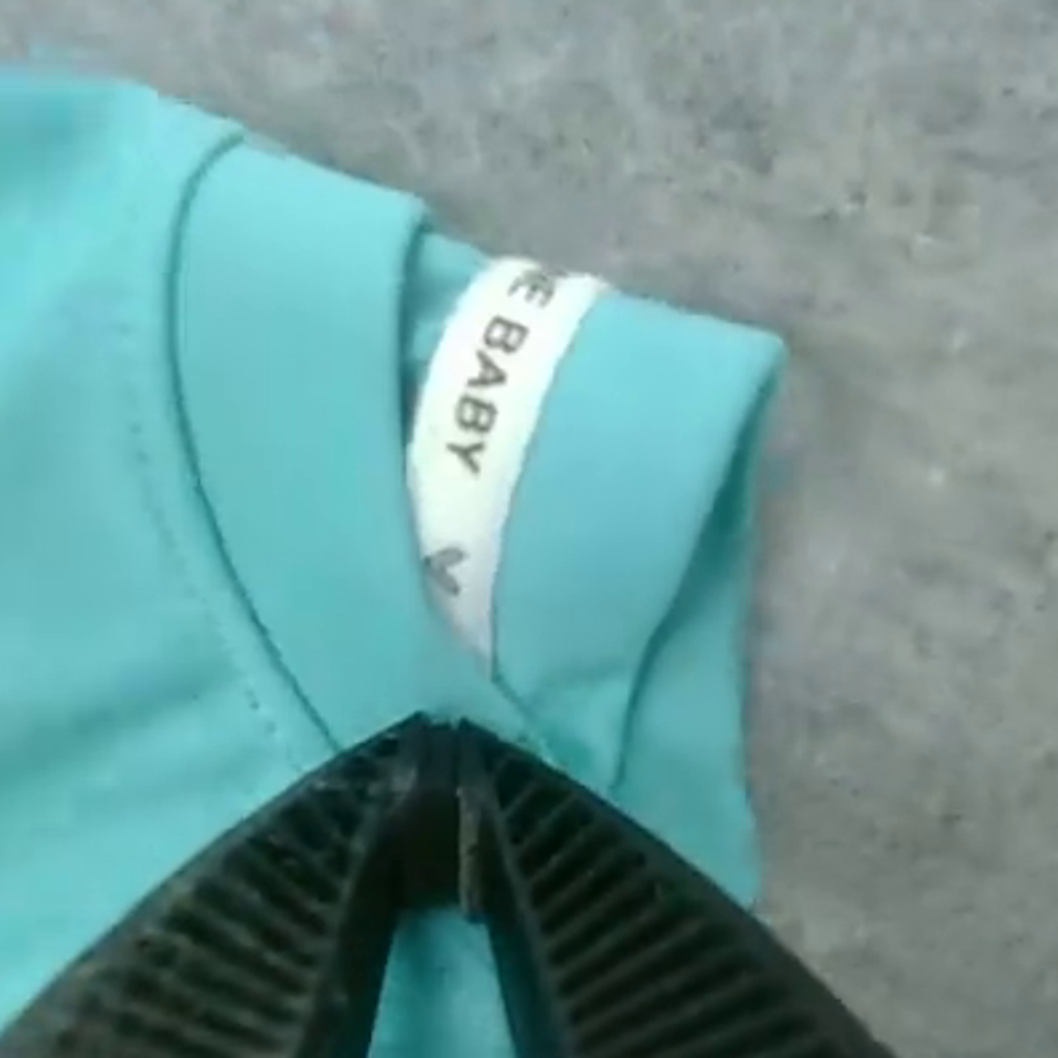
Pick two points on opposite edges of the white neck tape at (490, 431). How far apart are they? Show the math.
Actual span: about 3.3 cm
Opposite edges: (438, 592), (533, 266)
Span in pixels = sqrt((533 - 438)^2 + (592 - 266)^2) = 340 px
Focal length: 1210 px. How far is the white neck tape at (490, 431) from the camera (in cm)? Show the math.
Distance from the camera = focal length * actual span / span in pixels = 1210 * 3.3 / 340 = 11.7 cm
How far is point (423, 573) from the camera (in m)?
0.119
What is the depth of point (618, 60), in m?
0.118
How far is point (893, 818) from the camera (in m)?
0.126
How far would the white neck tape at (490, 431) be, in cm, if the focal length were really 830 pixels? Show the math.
Distance from the camera = focal length * actual span / span in pixels = 830 * 3.3 / 340 = 8.1 cm
